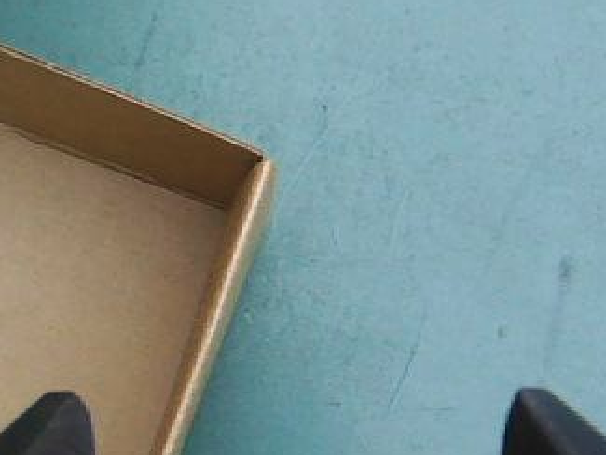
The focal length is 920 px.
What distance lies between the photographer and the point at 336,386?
0.36 m

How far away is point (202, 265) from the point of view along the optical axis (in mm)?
364

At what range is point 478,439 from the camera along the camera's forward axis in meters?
0.37

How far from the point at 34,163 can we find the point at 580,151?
225mm

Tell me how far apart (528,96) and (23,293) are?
0.22m

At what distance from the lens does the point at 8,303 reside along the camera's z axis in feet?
1.16

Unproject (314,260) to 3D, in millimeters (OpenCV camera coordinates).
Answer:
(4, 13, 371)

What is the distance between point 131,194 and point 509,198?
0.510 ft

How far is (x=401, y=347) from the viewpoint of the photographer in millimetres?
370

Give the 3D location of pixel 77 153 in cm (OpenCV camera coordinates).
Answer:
(-9.0, -2.9, 36.4)

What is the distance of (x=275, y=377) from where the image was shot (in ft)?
1.19

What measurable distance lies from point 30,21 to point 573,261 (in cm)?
24.3

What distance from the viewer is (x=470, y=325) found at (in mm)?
374

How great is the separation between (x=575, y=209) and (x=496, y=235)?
0.04 metres

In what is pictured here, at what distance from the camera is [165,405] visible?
353mm

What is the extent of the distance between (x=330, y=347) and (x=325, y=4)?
14.4 centimetres

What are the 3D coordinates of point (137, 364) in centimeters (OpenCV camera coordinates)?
(-6.4, 5.3, 35.5)

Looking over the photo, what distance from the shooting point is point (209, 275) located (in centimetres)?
36.3
